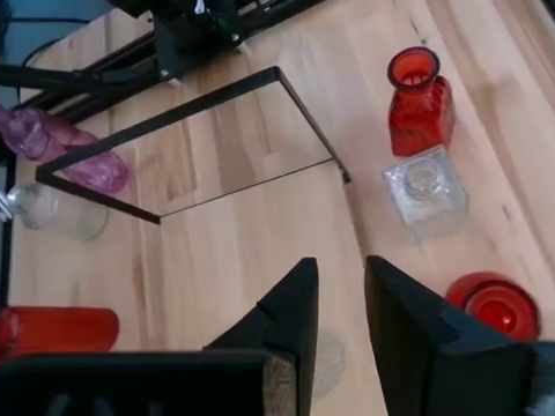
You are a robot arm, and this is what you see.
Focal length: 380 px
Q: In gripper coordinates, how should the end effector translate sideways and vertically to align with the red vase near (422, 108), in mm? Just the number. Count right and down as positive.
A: (81, -26)
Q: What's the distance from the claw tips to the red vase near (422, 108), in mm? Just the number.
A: 224
